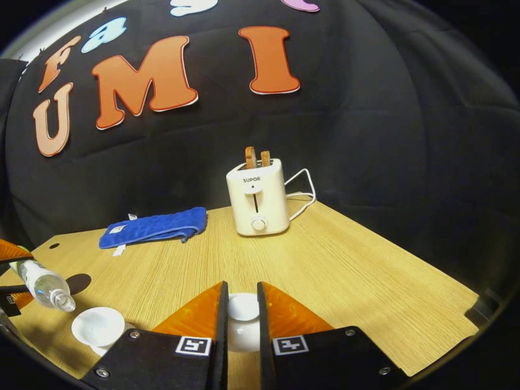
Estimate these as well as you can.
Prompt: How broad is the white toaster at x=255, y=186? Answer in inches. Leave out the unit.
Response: 5

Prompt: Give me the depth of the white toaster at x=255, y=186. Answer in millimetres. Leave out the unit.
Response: 406

